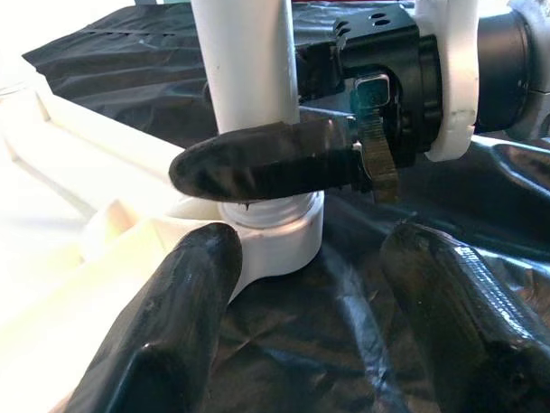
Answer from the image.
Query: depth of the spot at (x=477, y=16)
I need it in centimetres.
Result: 10.9cm
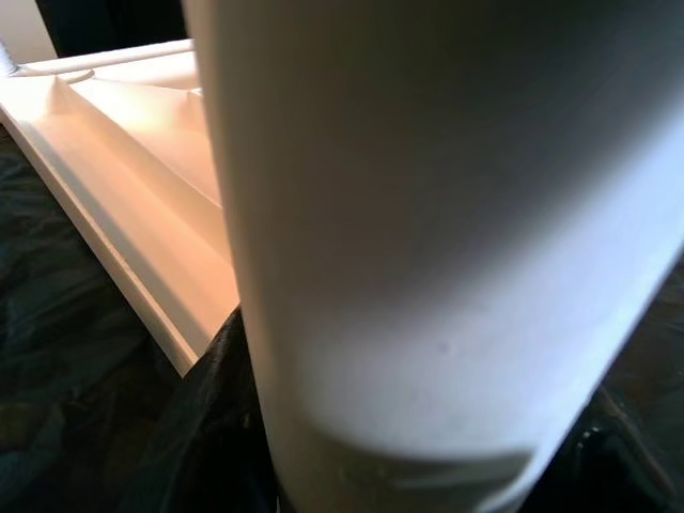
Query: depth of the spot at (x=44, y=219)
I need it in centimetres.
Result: 23.1cm
